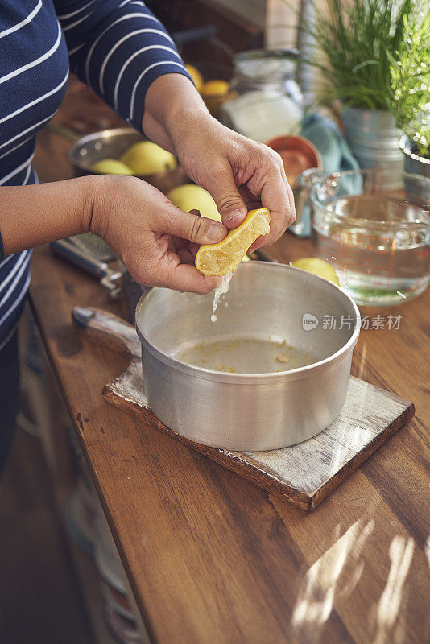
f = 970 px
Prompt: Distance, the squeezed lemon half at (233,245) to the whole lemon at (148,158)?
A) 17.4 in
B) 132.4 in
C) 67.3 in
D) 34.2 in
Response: A

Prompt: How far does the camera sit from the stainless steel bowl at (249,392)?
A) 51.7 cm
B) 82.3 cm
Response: B

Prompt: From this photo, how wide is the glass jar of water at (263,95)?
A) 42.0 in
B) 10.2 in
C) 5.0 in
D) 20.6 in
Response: C

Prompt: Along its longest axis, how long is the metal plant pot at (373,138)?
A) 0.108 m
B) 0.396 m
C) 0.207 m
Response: A

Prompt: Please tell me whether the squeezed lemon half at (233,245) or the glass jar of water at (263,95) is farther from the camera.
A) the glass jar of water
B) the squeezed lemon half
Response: A

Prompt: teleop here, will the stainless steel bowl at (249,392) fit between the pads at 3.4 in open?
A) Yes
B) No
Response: B

